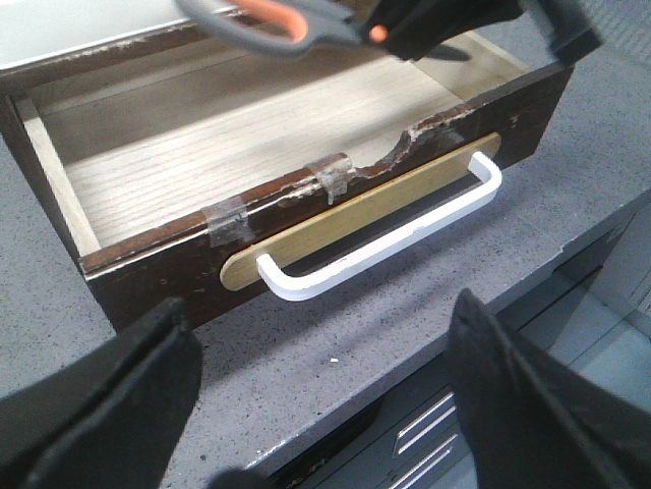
Measure the point at (418, 342) to the drawer at (254, 152), straight line.
Answer: approximately 19.4 centimeters
Which is farther out, the drawer at (254, 152) or the white handle at (391, 238)?
Answer: the drawer
What's the depth of the point at (260, 245) in this frame?
Answer: approximately 25.6 centimeters
what depth is the point at (401, 289) at
Answer: approximately 42.8 centimeters
Is it more than 4 centimeters from the camera to the point at (43, 447)? Yes or no?
Answer: yes
Along the viewing direction, how far away is the point at (89, 69)?
Answer: approximately 29.9 centimeters
